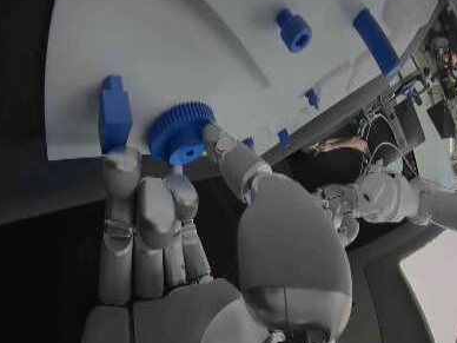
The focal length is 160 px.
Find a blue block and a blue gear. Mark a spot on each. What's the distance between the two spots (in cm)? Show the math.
Blue block: pixel (114, 118), depth ≈ 5.3 cm
Blue gear: pixel (176, 137), depth ≈ 11.2 cm
Difference in the image plane ≈ 1.4 cm
Depth difference = 11.2 − 5.3 = 5.9 cm
Total distance = √(difference in the image plane² + depth difference²) = √(1.4² + 5.9²) = 6.1 cm
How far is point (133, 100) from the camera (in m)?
0.081
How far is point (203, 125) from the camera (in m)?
0.115
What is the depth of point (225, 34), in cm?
6.7
